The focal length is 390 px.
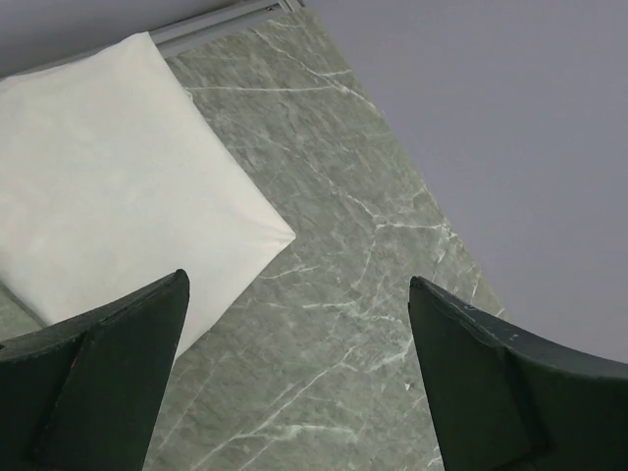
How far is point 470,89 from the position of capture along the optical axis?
1.747 feet

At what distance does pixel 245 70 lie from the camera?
47.7 centimetres

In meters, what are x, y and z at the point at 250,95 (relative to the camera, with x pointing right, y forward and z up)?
(-0.076, 0.471, 0.175)

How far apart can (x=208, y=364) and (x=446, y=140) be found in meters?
0.470

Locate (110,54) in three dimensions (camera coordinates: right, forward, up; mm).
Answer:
(-185, 347, 168)

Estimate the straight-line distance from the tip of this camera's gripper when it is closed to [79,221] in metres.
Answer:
0.237

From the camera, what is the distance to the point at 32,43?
336 millimetres

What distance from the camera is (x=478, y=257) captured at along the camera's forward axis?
0.686 metres

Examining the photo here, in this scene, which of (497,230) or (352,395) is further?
(497,230)

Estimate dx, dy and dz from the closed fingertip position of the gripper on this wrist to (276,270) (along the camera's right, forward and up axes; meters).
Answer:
(-0.035, 0.285, -0.019)

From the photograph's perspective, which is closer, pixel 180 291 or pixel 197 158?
pixel 180 291

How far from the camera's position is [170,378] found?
341mm

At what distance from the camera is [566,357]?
7.3 centimetres

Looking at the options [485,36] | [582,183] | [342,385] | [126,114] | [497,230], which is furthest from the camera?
[497,230]

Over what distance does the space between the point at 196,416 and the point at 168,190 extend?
0.207 meters

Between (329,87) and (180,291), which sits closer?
(180,291)

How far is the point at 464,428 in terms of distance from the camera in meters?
0.094

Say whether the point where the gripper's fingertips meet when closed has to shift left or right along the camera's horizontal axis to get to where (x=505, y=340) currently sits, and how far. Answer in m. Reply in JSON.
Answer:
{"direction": "right", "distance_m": 0.049}

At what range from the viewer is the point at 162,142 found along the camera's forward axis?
0.358 meters

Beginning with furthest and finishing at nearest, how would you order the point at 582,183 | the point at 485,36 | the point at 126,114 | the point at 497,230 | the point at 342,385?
the point at 497,230 > the point at 582,183 > the point at 485,36 > the point at 342,385 > the point at 126,114

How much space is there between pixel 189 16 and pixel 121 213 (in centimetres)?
29.9

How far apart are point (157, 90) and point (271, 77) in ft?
0.578

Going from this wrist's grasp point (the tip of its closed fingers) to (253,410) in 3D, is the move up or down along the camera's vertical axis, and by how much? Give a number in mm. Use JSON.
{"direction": "down", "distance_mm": 154}

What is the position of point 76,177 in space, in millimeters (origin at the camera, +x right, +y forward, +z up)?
(-192, 308, 49)

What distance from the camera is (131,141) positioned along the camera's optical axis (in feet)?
1.121

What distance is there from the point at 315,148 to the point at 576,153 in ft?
1.136

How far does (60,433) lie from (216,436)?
1.032 feet
